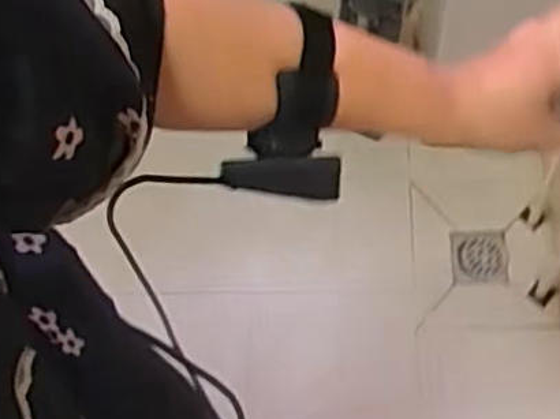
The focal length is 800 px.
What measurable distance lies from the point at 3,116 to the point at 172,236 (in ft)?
3.938

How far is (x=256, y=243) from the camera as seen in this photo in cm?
147.4

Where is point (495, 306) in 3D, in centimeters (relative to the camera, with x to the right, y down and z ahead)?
(39.1, 17.7, 143.1)

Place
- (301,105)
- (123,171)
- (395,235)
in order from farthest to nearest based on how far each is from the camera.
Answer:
(395,235) → (301,105) → (123,171)

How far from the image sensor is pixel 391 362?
142.2 centimetres

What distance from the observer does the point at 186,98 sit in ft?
1.450

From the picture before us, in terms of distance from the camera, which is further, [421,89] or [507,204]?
[507,204]

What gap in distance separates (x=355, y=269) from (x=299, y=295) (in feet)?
0.374

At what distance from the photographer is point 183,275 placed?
1.489 m

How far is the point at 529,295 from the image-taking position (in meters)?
1.427

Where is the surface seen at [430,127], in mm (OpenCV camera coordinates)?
(89, -48, 468)

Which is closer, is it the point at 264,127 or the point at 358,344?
the point at 264,127

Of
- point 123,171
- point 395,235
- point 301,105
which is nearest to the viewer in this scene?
point 123,171

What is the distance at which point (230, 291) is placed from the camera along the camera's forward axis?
4.880ft

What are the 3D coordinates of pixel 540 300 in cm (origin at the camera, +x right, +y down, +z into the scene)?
(47.2, 16.7, 142.0)

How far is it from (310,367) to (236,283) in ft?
0.672

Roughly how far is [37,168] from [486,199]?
4.218 feet

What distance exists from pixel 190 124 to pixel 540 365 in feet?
3.583

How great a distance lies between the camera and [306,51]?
17.46 inches

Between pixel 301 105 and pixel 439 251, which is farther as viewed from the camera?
pixel 439 251

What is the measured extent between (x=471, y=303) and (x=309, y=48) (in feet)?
3.548

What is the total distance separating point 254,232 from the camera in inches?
57.96

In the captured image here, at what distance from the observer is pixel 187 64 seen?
1.405ft
